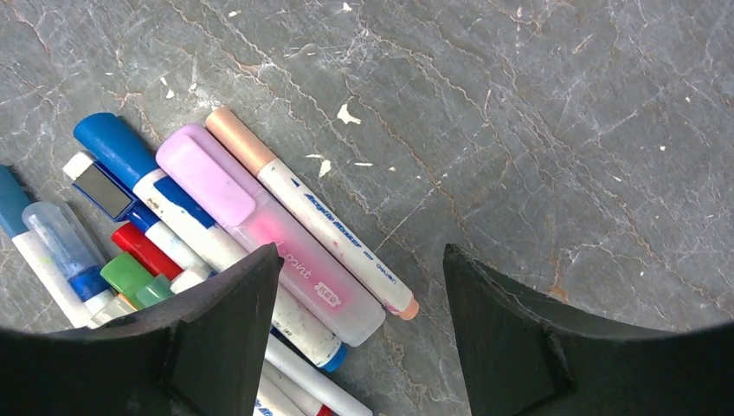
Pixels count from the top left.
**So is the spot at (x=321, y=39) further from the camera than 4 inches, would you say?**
Yes.

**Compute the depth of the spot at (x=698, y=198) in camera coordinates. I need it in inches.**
About 7.3 inches.

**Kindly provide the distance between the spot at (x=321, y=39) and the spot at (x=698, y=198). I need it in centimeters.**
About 19.9 centimeters.

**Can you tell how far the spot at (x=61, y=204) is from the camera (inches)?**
About 6.1 inches.

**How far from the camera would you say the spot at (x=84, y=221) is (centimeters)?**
About 16.0 centimeters.

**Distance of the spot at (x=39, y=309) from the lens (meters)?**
About 0.161 meters.

